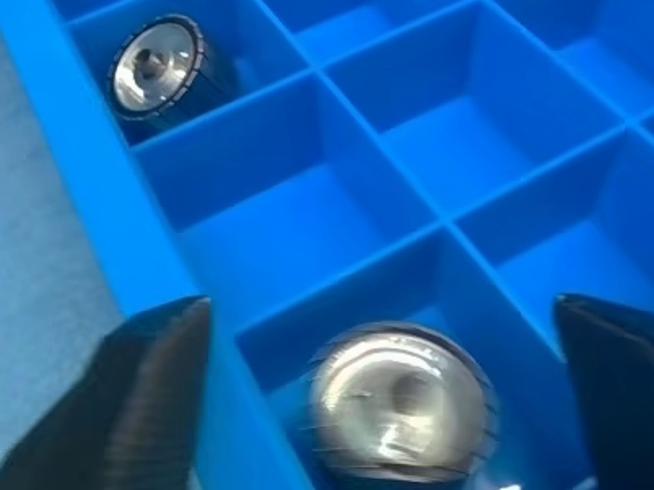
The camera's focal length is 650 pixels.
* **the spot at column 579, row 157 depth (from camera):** 0.14 metres.
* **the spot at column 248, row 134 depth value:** 0.16 metres.
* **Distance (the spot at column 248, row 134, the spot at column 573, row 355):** 0.10 metres.
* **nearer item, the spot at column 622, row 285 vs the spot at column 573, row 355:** The spot at column 573, row 355.
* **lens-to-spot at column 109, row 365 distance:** 0.08 metres.
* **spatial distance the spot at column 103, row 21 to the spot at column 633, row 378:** 0.16 metres.
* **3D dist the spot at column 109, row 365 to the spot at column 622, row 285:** 0.13 metres.
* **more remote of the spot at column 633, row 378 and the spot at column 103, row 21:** The spot at column 103, row 21.
